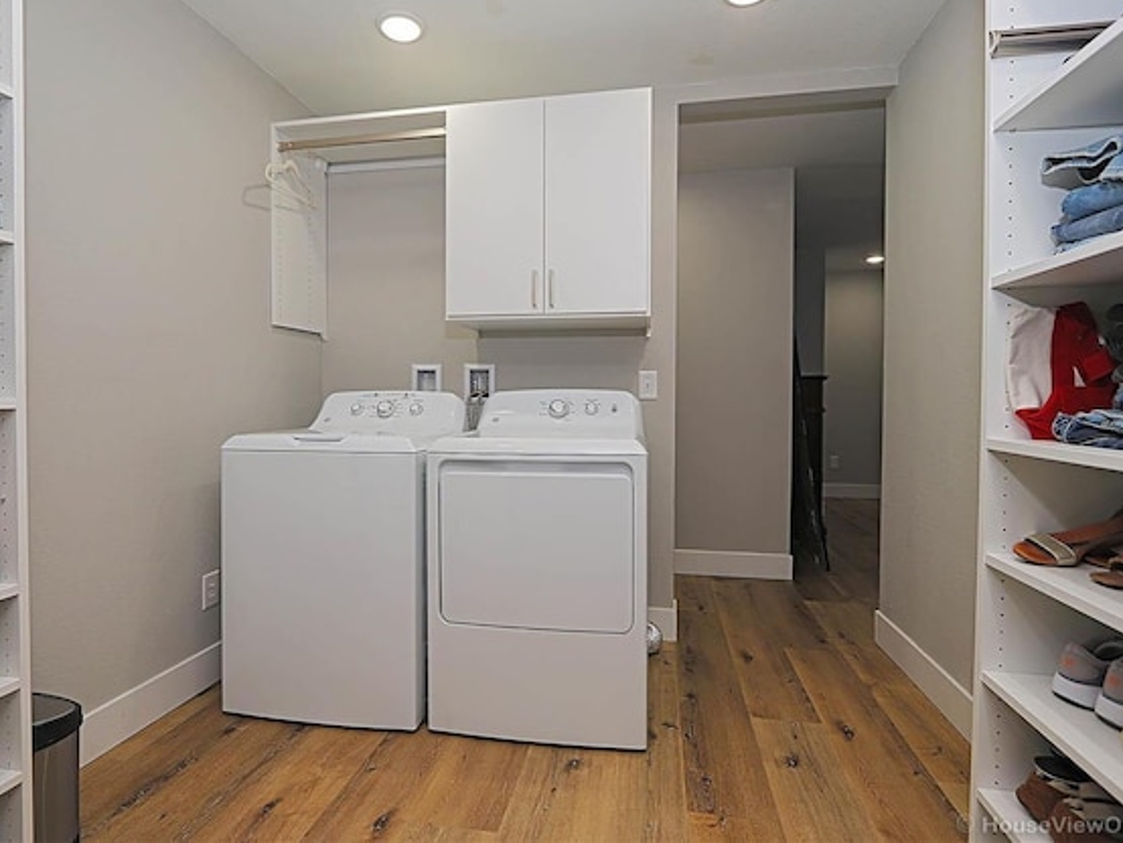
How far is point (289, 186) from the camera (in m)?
2.611
